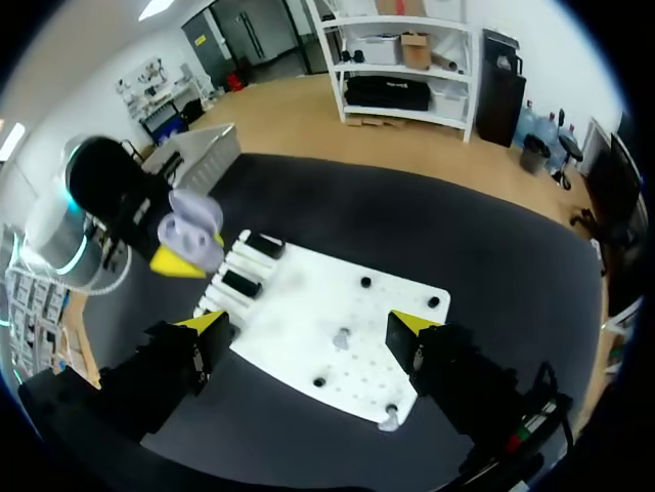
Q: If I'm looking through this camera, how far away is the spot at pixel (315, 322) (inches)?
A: Roughly 8.9 inches.
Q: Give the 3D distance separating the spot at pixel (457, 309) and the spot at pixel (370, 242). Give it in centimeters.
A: It's about 13.8 centimeters.
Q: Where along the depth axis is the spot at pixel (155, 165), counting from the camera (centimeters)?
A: Approximately 51.4 centimeters.
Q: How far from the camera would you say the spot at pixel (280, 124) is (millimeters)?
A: Looks like 2007 millimeters.
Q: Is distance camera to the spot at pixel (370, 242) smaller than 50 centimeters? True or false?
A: True.
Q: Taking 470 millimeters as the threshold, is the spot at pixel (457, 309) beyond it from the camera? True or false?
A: False.
